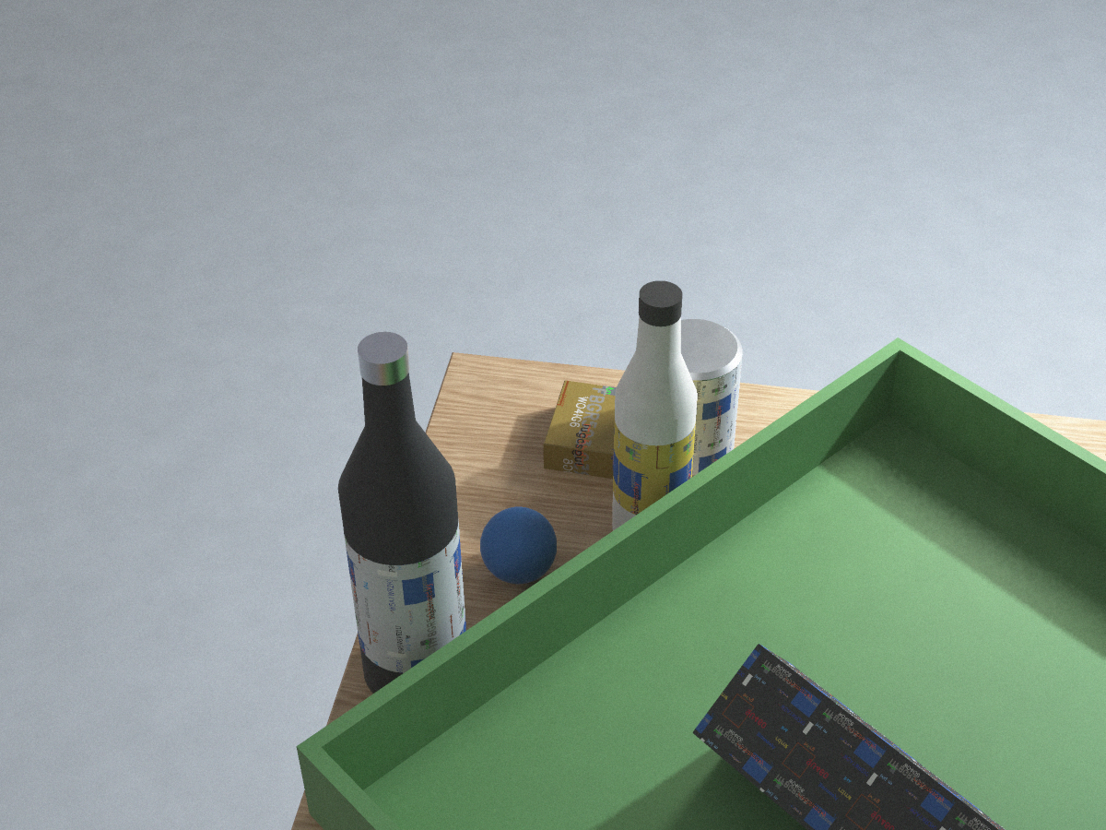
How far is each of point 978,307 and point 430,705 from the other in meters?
1.60

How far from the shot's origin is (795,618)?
1.19 m

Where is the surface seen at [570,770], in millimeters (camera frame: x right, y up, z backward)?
(12, -241, -1094)

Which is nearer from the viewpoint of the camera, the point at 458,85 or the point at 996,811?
the point at 996,811

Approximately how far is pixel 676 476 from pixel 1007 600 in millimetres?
265

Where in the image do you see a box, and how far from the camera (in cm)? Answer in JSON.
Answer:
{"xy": [582, 431], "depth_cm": 130.8}

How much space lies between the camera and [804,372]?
2354 mm

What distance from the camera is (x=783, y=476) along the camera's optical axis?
4.193 feet

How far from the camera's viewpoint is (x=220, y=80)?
9.760ft

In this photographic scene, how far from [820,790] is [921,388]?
42.2 cm

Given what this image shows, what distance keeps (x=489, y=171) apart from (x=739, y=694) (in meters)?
1.82

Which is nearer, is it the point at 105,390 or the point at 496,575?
the point at 496,575

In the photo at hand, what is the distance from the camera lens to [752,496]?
1258mm

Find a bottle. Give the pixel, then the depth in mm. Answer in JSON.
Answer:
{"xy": [399, 524], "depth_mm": 1013}

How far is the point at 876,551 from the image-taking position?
4.071 ft

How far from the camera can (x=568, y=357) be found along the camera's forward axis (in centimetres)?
238.3

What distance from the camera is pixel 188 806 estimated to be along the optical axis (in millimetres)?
1813

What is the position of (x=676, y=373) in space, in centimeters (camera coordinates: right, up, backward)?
(8.8, 3.0, -114.4)

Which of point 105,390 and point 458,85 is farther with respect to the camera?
point 458,85
